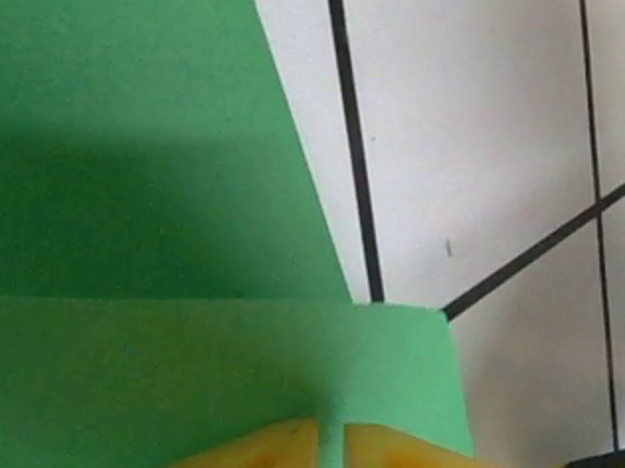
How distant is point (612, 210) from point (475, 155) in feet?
0.253

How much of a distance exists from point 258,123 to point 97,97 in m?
0.028

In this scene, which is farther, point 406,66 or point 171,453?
point 406,66

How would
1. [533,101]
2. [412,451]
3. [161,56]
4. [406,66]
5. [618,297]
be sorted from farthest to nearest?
[618,297]
[533,101]
[406,66]
[161,56]
[412,451]

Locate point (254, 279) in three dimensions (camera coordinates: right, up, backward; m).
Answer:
(-0.009, -0.007, -0.122)

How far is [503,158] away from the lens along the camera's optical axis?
178 millimetres

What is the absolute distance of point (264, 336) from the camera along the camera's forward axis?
0.287 feet

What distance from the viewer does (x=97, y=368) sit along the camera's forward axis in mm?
78

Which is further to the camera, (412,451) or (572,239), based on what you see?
(572,239)

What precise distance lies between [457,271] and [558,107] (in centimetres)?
5.9

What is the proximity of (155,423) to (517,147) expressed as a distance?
125 millimetres

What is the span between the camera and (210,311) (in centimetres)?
8.2

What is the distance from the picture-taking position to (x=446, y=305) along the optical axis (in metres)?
0.165

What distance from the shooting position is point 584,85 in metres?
0.207

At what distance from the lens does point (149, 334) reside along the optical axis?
0.079 meters

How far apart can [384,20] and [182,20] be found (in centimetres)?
4.9

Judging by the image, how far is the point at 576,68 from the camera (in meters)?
0.203

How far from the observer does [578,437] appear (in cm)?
22.0

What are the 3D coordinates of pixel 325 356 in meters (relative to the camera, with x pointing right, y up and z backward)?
(0.002, -0.014, -0.094)

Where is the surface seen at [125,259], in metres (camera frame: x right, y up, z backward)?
(-0.025, -0.003, -0.104)

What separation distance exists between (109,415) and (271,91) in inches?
2.30

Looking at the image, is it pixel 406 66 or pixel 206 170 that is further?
pixel 406 66

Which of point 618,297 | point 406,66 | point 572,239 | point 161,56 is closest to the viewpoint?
point 161,56
